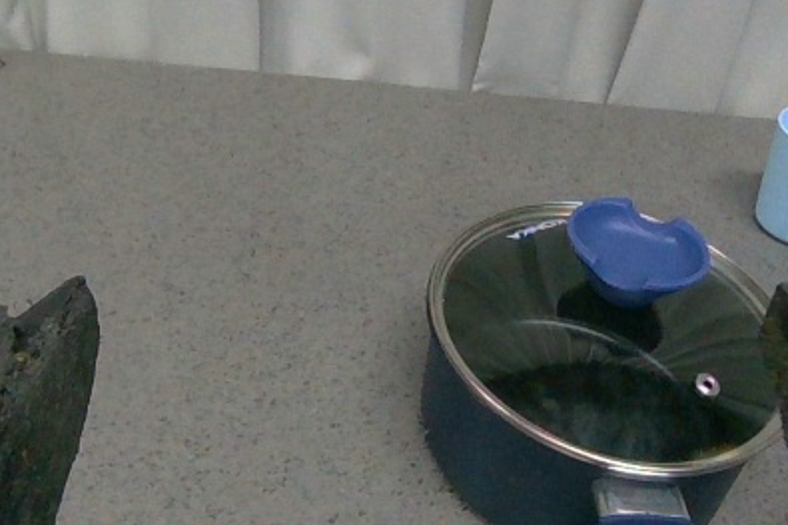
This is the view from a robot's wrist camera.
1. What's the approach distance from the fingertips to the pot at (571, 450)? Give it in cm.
13.7 centimeters or so.
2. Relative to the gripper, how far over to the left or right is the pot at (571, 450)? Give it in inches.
From here, 3.1 inches right.
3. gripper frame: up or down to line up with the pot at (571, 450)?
It's down in the gripper's frame.
